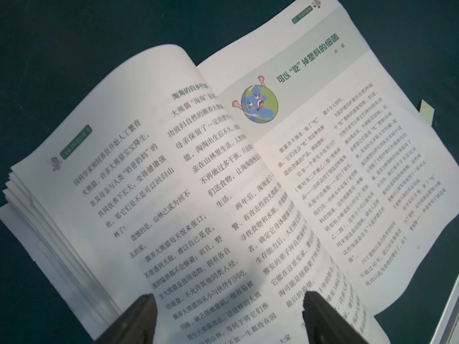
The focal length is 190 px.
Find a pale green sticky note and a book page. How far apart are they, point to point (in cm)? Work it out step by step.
Pale green sticky note: at (426, 109), depth ≈ 20.1 cm
Book page: at (366, 170), depth ≈ 18.3 cm
Gap in the image plane ≈ 9.6 cm
Depth gap = 20.1 − 18.3 = 1.8 cm
Distance = √(gap in the image plane² + depth gap²) = √(9.6² + 1.8²) = 9.8 cm
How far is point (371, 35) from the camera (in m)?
0.198
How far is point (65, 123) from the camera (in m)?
0.136
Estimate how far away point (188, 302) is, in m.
0.126
